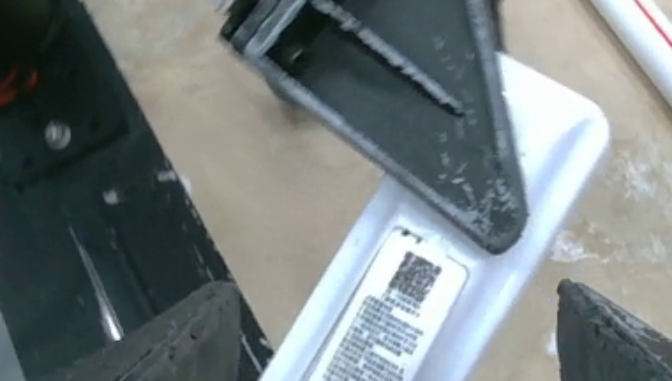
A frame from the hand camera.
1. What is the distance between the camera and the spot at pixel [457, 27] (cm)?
~19.4 cm.
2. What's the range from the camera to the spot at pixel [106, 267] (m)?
~0.401 m.
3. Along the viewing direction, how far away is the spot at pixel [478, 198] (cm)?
~18.8 cm.
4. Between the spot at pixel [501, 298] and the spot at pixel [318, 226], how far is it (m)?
~0.195 m.
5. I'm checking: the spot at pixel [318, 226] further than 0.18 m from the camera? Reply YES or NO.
YES.
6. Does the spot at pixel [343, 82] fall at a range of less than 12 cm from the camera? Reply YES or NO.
NO.
